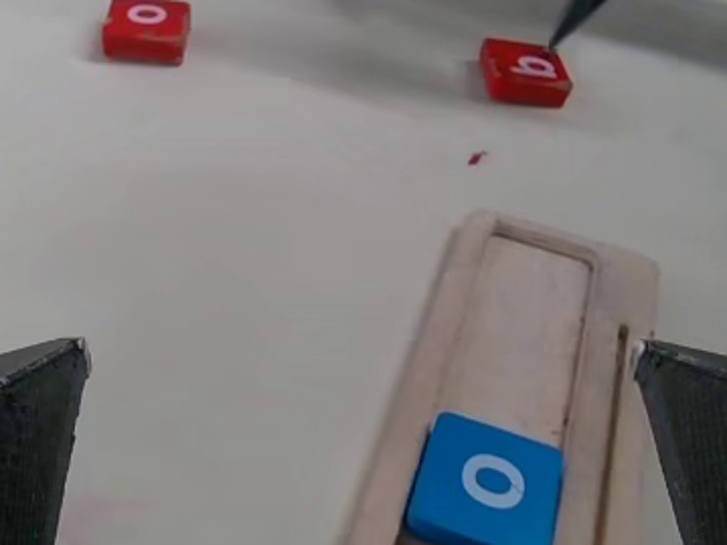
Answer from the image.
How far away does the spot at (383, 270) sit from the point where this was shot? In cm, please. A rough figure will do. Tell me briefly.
The range from the camera to the spot at (383, 270) is 24 centimetres.
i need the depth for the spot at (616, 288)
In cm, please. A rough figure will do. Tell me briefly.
The z-distance from the camera to the spot at (616, 288) is 24 centimetres.
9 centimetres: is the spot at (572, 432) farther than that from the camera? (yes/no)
yes
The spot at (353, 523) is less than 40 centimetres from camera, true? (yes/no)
yes
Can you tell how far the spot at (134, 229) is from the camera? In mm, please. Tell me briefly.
The distance between the lens and the spot at (134, 229) is 234 millimetres.
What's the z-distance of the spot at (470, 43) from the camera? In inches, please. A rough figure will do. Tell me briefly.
The range from the camera to the spot at (470, 43) is 13 inches.
